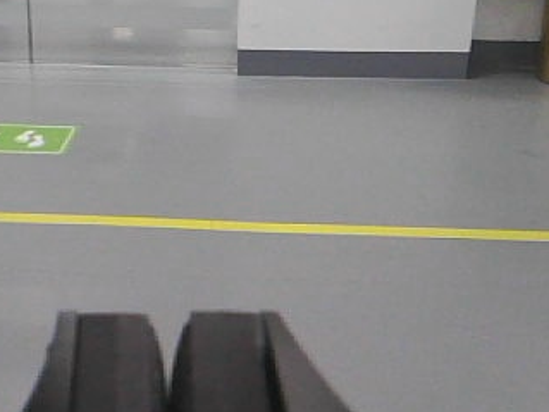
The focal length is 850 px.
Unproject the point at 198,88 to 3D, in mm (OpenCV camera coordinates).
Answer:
(-294, -461, 3300)

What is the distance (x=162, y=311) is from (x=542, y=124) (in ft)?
5.769

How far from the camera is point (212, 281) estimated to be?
1962 millimetres

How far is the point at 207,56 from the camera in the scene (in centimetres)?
352.1

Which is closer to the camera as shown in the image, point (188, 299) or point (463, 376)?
point (463, 376)

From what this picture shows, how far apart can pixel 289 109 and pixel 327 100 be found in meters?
0.191

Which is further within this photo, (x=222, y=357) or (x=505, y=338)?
(x=505, y=338)

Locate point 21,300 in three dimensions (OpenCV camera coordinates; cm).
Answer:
(-55.7, 21.2, 184.4)

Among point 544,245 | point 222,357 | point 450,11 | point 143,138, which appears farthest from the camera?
point 450,11

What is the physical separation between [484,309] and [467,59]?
1825 millimetres

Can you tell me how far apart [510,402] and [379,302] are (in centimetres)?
37.4

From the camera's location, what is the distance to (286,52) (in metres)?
3.493

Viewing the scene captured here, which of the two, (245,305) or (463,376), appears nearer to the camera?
(463,376)

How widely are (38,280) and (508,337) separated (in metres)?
1.021

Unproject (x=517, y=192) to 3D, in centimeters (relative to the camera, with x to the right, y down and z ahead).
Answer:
(68.1, -4.4, 252.2)

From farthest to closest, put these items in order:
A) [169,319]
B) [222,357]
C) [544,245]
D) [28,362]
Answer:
[544,245], [169,319], [28,362], [222,357]

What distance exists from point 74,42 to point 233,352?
353.7cm

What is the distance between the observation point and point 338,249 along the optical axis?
2143mm

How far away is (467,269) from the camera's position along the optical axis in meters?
2.089

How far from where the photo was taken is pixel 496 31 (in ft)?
11.927

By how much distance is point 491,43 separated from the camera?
365.4cm

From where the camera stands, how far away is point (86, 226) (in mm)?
2184

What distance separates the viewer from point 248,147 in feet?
9.037
